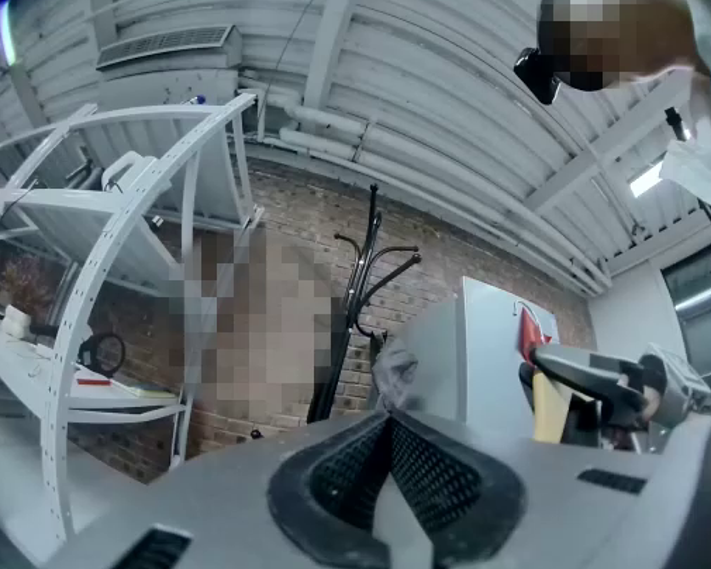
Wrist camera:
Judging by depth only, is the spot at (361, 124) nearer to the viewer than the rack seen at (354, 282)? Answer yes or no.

No.

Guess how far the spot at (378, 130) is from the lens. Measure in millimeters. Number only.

1147

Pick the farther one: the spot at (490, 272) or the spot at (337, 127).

spot at (490, 272)

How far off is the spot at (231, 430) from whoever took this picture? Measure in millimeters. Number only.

745

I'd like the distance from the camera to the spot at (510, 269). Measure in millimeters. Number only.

1682

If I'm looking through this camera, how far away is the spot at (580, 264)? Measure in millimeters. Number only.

1693

